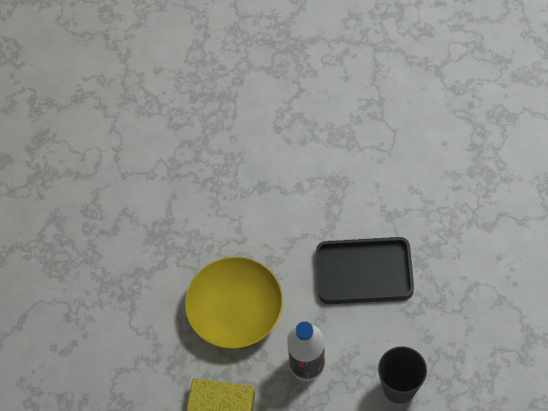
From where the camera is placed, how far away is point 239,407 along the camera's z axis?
6.548 feet

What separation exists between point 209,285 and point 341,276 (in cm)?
25.4

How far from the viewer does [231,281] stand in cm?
213.7

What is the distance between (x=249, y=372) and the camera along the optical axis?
2.064m

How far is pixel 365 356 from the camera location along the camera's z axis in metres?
2.065

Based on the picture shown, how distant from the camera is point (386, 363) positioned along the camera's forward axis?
198.3 cm

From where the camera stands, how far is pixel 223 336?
6.845 ft

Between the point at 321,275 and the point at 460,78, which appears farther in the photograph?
the point at 460,78

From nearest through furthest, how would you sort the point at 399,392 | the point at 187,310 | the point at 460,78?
1. the point at 399,392
2. the point at 187,310
3. the point at 460,78

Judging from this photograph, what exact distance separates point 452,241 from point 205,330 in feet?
1.668

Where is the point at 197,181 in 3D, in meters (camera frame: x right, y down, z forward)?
(-0.155, -0.048, 2.247)

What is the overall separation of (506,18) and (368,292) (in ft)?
2.306

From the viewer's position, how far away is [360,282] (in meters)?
2.128

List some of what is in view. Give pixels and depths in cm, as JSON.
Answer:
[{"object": "tray", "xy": [365, 271], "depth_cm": 213.7}, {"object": "bowl", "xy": [234, 301], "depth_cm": 212.3}]

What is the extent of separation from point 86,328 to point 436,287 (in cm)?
67.4

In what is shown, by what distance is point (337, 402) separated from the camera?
202.9cm

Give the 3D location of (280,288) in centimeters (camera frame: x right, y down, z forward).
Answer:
(1.2, 15.7, 208.4)

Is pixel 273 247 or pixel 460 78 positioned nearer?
pixel 273 247
